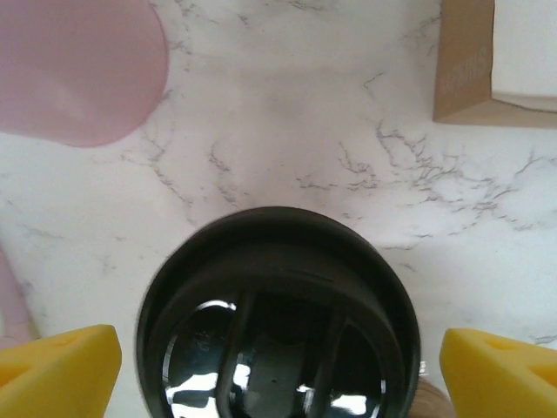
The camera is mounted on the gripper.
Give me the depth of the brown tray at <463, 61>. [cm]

17.1 centimetres

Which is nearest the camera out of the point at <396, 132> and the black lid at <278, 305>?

The black lid at <278, 305>

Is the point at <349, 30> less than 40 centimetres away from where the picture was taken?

Yes

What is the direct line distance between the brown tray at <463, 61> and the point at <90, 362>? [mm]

198 millimetres

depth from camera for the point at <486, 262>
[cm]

21.1 centimetres

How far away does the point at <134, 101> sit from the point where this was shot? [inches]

7.3 inches

